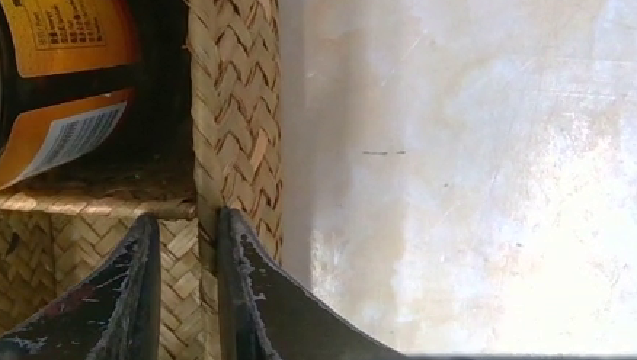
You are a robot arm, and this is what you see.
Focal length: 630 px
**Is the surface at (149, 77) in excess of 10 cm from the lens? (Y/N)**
Y

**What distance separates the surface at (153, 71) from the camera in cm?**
17.4 cm

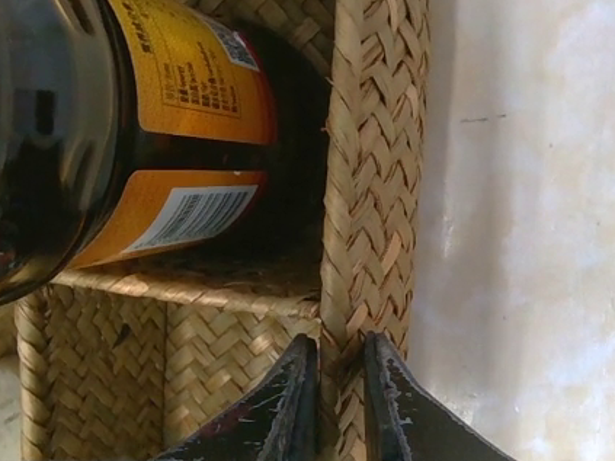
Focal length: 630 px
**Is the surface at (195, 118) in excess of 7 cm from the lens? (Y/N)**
Y

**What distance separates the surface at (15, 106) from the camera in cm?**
8.3 cm

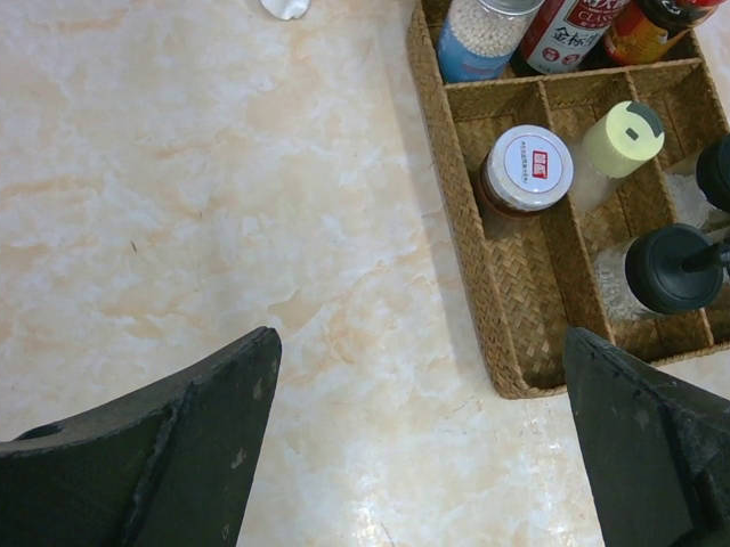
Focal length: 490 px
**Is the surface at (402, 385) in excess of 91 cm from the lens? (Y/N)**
N

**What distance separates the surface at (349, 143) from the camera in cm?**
43.8 cm

